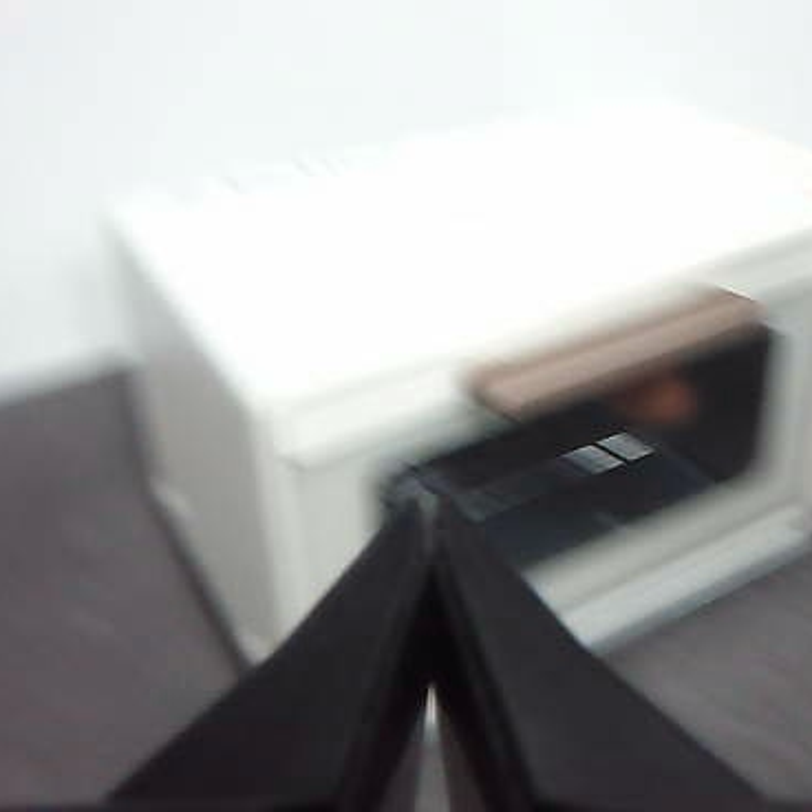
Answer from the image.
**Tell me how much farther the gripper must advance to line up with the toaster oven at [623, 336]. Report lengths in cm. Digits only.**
25.9

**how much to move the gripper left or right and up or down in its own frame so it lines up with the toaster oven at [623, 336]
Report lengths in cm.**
7.5 to the right, 8.7 down

